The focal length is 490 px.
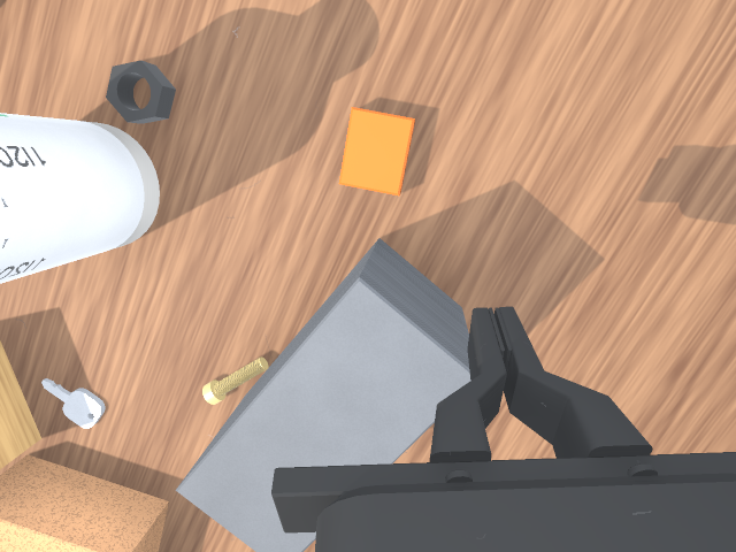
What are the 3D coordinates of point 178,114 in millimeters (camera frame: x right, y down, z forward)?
(-95, -81, 248)

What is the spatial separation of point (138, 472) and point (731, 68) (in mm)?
379

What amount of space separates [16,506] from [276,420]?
19.5 cm

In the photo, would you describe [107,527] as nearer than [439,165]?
No

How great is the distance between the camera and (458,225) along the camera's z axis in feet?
0.809

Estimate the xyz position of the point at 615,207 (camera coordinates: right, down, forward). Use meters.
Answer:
(0.119, -0.033, 0.237)

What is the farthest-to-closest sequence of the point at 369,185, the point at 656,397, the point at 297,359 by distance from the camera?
1. the point at 656,397
2. the point at 369,185
3. the point at 297,359

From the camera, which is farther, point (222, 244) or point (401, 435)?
point (222, 244)

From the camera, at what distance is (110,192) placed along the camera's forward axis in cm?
21.8

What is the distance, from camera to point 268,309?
26.8 cm

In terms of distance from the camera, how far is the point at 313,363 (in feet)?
0.590

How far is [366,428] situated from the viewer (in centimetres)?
18.4

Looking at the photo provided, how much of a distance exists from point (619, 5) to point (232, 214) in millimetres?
205

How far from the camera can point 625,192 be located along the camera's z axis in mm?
234

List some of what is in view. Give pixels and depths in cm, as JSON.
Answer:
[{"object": "nut", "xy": [125, 92], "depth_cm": 24.2}, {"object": "box", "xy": [74, 512], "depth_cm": 27.9}, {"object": "block", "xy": [376, 151], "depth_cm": 22.6}, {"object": "bolt", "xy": [232, 381], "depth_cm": 27.0}, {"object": "key", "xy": [77, 404], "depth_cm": 29.2}]

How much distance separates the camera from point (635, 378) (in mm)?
256

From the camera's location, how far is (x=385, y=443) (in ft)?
0.605

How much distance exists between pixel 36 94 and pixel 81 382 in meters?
0.161
